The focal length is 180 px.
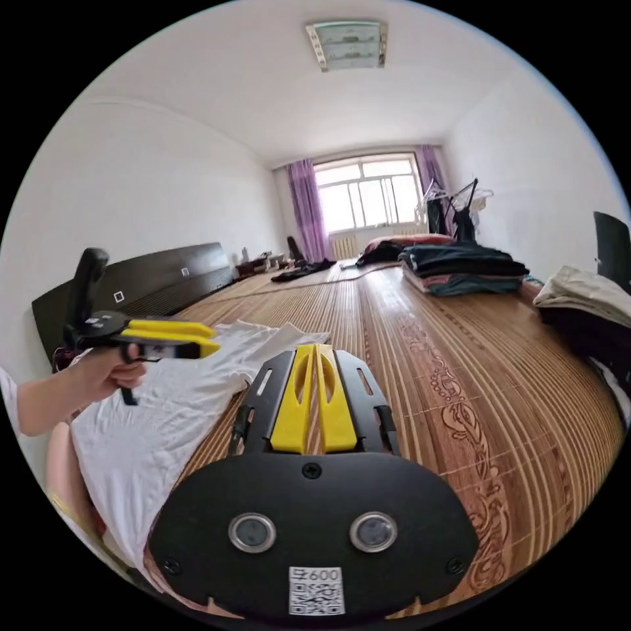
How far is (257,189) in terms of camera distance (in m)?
2.74

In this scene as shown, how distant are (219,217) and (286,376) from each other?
2.63 m

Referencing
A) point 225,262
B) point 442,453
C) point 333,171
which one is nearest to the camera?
point 442,453

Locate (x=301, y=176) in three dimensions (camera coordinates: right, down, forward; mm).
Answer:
(-215, -2997, 3106)

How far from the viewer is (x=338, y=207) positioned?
346.8 centimetres

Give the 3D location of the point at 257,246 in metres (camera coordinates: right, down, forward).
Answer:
(-0.869, -1.220, 2.746)

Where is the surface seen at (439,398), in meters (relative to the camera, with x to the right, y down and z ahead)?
(0.152, 0.089, 0.181)

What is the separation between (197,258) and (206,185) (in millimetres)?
1051

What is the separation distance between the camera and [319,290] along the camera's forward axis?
0.81 metres

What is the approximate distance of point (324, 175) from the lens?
3.22 meters

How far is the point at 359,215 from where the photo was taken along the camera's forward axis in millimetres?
3461

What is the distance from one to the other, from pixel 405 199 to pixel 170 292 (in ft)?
14.10

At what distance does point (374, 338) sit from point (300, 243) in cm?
377.1

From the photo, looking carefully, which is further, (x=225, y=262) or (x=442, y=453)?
(x=225, y=262)

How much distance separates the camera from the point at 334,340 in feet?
1.41

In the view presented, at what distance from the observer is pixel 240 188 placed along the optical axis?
2.32 meters

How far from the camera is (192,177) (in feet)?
4.96

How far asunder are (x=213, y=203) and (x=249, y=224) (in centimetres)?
74.5

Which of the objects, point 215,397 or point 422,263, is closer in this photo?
point 215,397

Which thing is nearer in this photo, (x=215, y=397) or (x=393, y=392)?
(x=393, y=392)

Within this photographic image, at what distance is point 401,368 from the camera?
25.8cm

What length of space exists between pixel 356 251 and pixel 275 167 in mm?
2562

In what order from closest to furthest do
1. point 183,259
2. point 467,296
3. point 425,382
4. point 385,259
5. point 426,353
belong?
point 425,382, point 426,353, point 467,296, point 385,259, point 183,259
